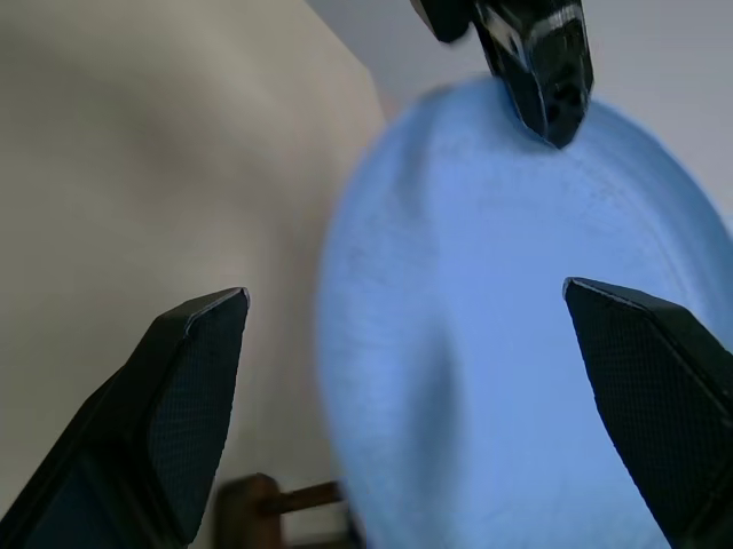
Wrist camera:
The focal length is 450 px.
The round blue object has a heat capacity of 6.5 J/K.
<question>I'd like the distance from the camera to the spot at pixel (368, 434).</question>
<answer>roughly 0.127 meters</answer>
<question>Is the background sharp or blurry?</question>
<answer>The background is blurry.</answer>
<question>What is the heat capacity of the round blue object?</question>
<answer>The heat capacity of the round blue object is 6.5 J/K.</answer>
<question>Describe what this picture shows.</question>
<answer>A close-up view past black gripper parts shows a round, light blue object that looks like a plate or shallow dish, with a blurry beige surface and a brown wooden-looking item behind it.</answer>
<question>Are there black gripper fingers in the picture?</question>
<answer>Yes, black gripper fingers are visible at the edges of the picture.</answer>
